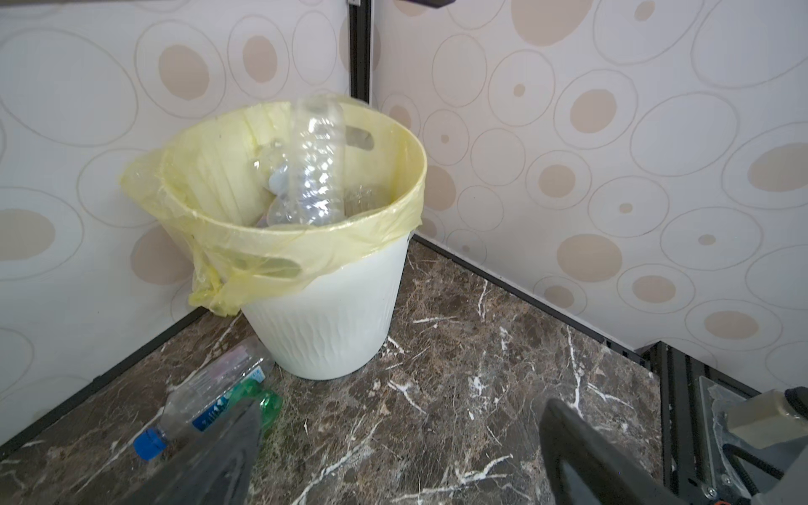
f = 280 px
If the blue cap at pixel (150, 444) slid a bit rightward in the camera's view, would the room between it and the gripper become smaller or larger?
smaller

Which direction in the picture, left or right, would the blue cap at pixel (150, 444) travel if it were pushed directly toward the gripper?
right

